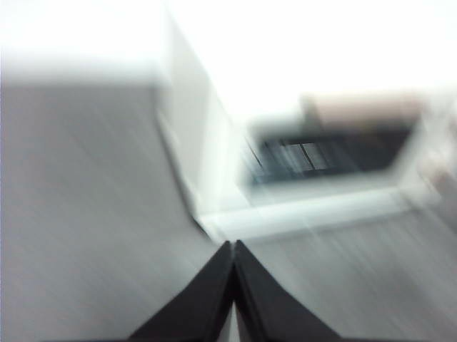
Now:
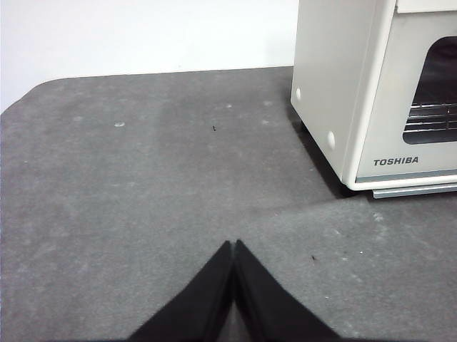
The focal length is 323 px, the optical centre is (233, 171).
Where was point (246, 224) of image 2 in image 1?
[126, 277]
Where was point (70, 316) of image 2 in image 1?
out of view
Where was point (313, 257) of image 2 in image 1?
hidden
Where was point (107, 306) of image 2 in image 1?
out of view
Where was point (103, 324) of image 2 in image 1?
out of view
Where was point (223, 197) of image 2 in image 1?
[106, 249]
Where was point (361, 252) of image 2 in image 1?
hidden
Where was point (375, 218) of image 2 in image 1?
hidden
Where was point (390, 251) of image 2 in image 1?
hidden
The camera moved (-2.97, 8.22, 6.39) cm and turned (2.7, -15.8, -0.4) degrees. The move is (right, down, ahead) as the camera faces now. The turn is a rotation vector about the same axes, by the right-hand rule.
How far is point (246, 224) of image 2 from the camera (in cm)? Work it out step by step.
Same point in image 1: (126, 277)
Lens distortion: small
Corrected for the turn = (126, 277) rotated by (-2.7, 15.8, 0.4) degrees = (217, 288)
Shift in y = 288 − 224 = 64 px
Pixels from centre = 288 − 171 = 117 px
Depth = (focal length × move down − pixels from centre × move ahead) ÷ shift = (323 × 8.22 − 117 × 6.39) ÷ 64 = (2655.06 − 747.63) ÷ 64 = 1907.43 ÷ 64 = 29.8 cm
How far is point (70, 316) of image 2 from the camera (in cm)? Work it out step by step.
Same point in image 1: out of view, so can't triangulate
Depth by eye ≈ 22.9 cm
